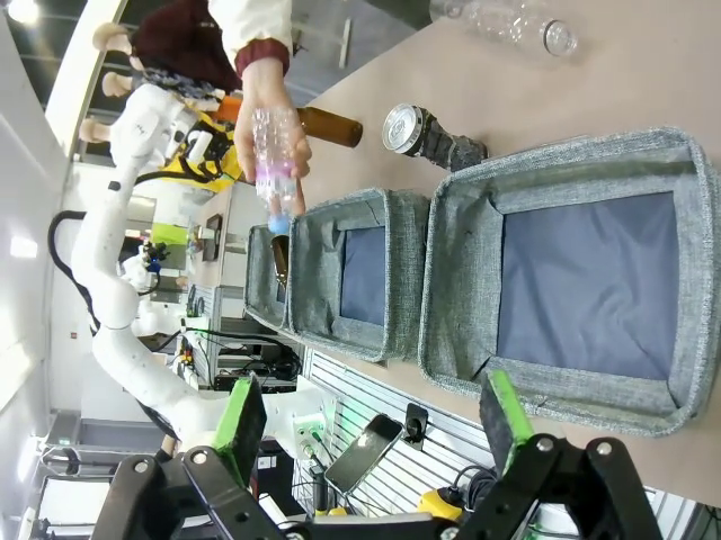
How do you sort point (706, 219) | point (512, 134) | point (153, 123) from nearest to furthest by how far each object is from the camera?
1. point (706, 219)
2. point (512, 134)
3. point (153, 123)

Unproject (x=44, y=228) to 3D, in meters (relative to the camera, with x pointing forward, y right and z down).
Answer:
(3.817, -3.747, -0.609)

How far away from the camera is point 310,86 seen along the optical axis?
7.050 feet

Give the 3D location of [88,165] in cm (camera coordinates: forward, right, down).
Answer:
(460.0, -372.5, -156.5)

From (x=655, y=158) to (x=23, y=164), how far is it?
14.472 ft

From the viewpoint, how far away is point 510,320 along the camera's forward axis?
0.418m

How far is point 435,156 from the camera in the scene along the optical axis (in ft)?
1.462

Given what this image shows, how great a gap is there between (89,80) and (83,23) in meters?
0.913

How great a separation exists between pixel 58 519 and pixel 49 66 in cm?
474.3

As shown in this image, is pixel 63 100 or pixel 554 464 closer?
pixel 554 464

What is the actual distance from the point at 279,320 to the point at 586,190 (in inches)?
28.19

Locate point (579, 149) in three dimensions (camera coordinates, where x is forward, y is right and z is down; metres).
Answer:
(0.290, 0.178, -0.107)

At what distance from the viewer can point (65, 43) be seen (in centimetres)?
327.0

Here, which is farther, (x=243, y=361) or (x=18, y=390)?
(x=18, y=390)

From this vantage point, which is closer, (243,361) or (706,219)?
(706,219)

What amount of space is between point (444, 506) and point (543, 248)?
0.457m

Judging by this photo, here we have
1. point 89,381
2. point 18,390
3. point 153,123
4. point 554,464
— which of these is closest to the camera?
point 554,464

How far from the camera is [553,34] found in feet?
1.260

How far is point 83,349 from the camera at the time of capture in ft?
15.564

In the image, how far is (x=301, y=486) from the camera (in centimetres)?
107.8

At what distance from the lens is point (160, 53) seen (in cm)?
152.8

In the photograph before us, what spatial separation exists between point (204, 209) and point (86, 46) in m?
3.316

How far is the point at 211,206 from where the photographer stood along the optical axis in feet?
8.434
